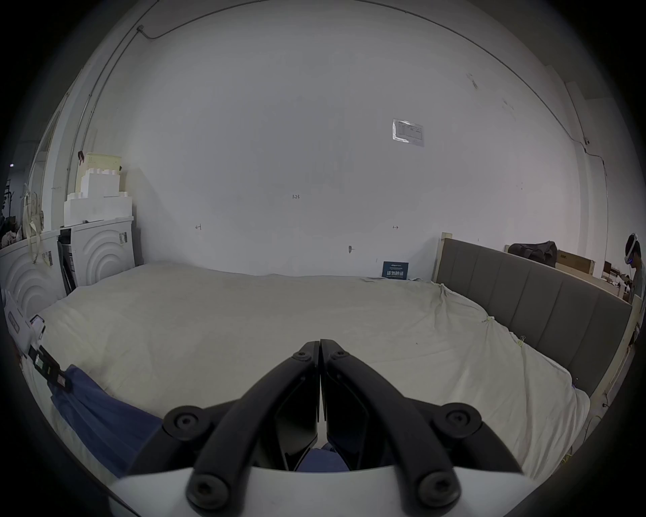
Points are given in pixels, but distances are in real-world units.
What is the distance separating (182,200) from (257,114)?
74.0cm

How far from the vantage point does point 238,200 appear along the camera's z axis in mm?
1042

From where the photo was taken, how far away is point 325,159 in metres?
1.008

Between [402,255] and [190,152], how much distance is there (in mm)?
1558

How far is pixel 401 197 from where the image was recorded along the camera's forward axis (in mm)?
1067

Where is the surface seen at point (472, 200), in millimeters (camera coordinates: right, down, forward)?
(1088, -426, 1074)

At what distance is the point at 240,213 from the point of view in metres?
1.060

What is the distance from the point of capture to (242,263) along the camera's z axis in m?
1.126

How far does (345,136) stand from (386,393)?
120.7cm

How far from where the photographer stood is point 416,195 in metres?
1.065

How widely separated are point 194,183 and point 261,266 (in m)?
0.716

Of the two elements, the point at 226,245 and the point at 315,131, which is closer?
the point at 315,131

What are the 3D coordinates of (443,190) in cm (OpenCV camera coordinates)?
(80.1, -45.4, 105.9)

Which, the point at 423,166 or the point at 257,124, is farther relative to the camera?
the point at 423,166

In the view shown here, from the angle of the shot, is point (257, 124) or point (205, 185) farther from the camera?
point (205, 185)

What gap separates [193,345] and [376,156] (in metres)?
1.238

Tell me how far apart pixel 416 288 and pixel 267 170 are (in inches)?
41.84

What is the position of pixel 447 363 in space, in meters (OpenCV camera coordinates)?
(0.347, 0.290, 0.410)

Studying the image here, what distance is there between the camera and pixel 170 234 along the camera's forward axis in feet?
3.500

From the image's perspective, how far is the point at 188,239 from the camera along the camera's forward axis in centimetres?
108.0

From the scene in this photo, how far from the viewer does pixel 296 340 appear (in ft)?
1.686
